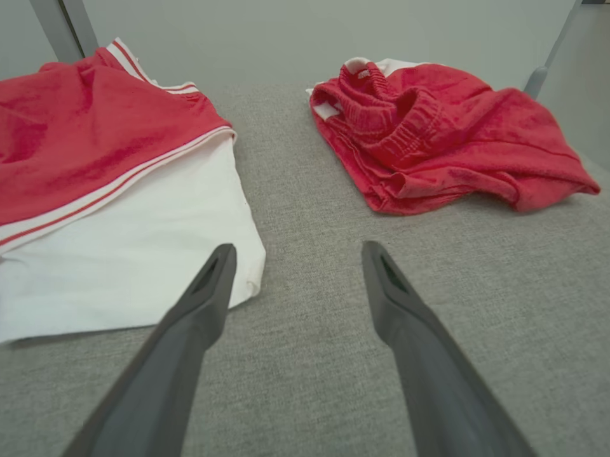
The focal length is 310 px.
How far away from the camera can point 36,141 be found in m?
0.196

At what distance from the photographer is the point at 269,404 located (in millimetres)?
123

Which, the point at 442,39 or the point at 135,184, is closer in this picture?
the point at 135,184

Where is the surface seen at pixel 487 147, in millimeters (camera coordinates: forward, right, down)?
(197, 111, -50)

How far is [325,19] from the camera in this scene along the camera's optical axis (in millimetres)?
580

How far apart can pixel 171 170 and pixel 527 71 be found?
0.902 metres

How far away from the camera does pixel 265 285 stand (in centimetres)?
15.5

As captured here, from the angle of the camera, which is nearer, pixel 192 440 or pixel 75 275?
pixel 192 440

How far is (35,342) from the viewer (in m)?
0.128

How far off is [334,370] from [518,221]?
0.149m

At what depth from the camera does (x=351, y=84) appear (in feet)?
0.802

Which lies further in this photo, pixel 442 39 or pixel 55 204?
pixel 442 39

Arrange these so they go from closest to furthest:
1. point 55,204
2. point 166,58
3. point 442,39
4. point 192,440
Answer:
point 192,440 < point 55,204 < point 166,58 < point 442,39

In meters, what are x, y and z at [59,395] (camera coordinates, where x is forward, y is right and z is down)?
(0.117, -0.099, 0.067)

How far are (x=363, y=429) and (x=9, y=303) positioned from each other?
16.4 centimetres

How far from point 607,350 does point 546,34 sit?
842mm

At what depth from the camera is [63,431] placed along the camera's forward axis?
0.109 metres

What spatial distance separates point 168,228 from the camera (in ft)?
0.557

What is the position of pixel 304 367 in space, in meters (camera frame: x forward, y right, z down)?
(0.132, 0.000, 0.059)

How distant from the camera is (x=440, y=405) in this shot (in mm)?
63

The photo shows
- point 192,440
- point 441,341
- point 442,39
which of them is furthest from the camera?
point 442,39

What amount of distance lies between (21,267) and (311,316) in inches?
5.63

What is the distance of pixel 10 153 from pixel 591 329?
34.0 centimetres
